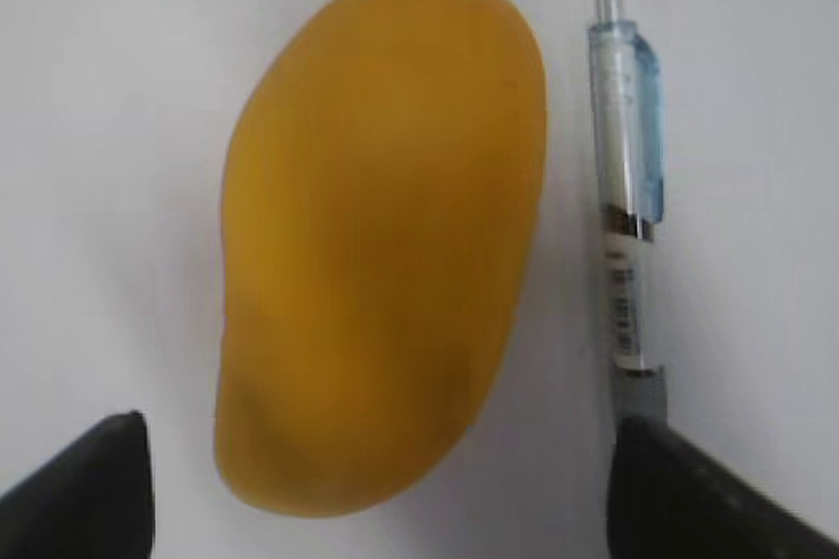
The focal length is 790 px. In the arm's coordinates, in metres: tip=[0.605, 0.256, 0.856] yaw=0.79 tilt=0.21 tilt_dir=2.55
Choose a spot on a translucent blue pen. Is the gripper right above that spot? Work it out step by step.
Translucent blue pen: pixel (625, 64)
Spot straight below the gripper: (382, 415)
Gap right in the picture ≈ 0.054 m
Gap up in the picture ≈ 0.069 m
Picture right, in the arm's axes = (cos(yaw), sin(yaw)) = (cos(0.79), sin(0.79)) = (0.704, 0.710)
Picture up, in the arm's axes = (-sin(yaw), cos(yaw)) = (-0.710, 0.704)
Move = gap right × picture right + gap up × picture up = 0.054 × (0.704, 0.710) + 0.069 × (-0.710, 0.704) = (-0.011, 0.087) m
New position = tip + move = (0.605, 0.256) + (-0.011, 0.087) = (0.594, 0.343) m
Distance to move = √((-0.011)² + 0.087²) = 0.088 m
Lined up (within 0.02 m)? 0.088 ≥ 0.02, so no
